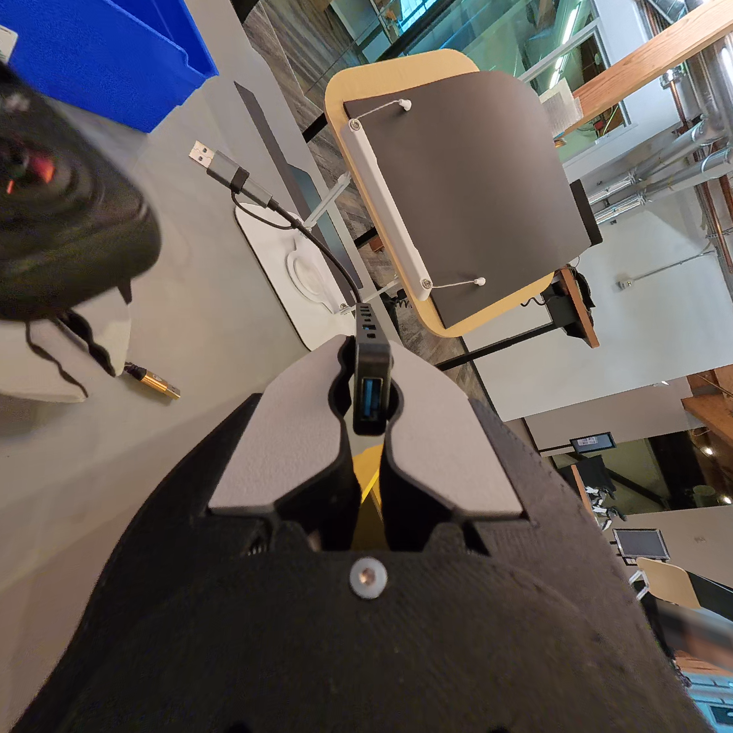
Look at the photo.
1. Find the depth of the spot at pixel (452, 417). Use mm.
86
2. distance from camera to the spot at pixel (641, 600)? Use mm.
2060
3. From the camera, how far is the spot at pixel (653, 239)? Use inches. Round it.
141
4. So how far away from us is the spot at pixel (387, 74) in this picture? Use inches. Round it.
15
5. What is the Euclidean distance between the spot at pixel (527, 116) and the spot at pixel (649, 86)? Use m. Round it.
3.96
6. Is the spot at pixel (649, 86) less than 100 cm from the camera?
nope
